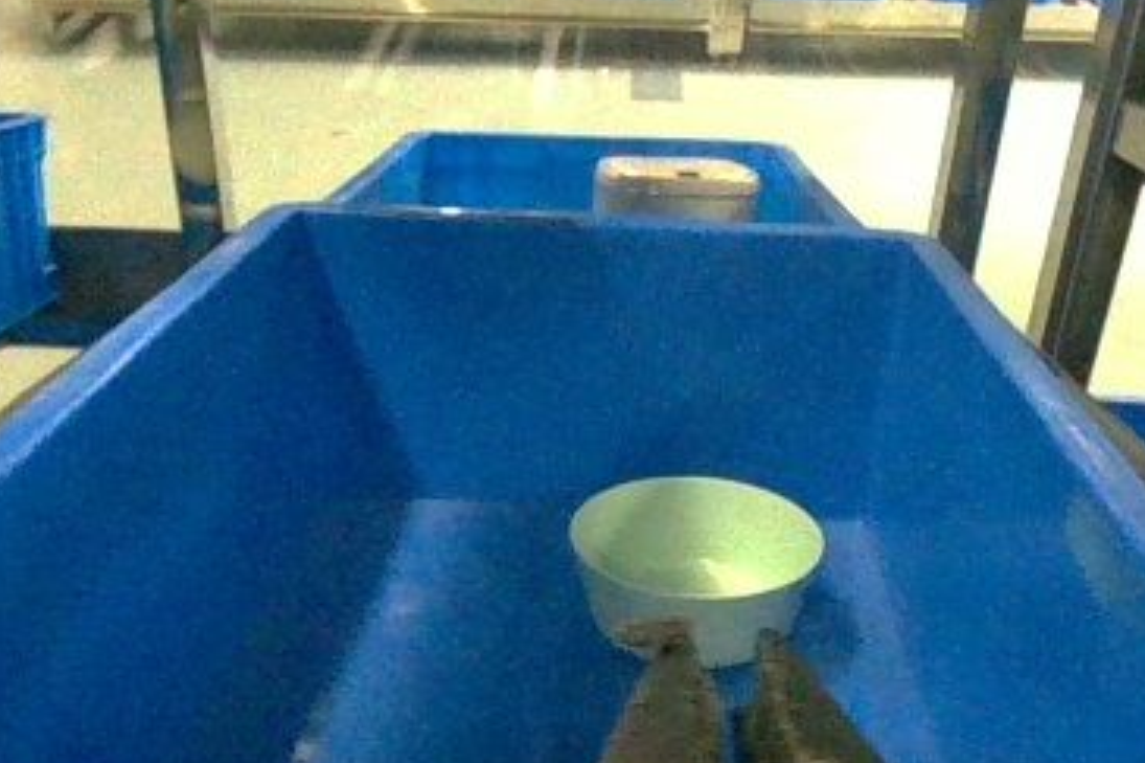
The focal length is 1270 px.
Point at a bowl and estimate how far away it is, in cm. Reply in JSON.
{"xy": [713, 554], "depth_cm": 65.1}
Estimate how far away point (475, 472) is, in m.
0.722
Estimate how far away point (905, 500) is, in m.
0.633
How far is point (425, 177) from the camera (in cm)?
106.0
